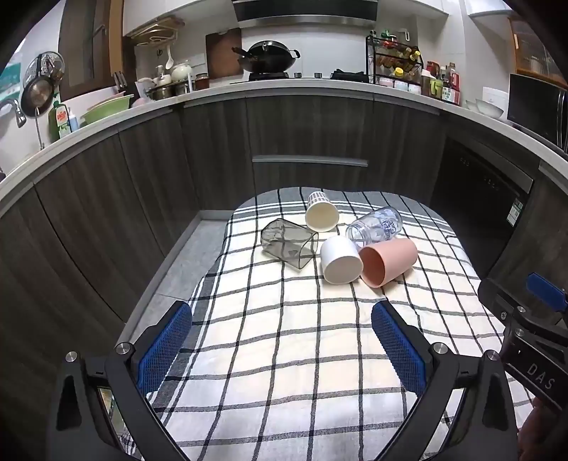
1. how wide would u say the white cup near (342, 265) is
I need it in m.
0.062 m
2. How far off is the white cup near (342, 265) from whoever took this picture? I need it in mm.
342 mm
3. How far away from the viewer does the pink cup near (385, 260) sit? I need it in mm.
318 mm
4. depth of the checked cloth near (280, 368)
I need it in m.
0.259 m
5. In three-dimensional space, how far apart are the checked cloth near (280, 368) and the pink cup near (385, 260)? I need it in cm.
22.6 cm
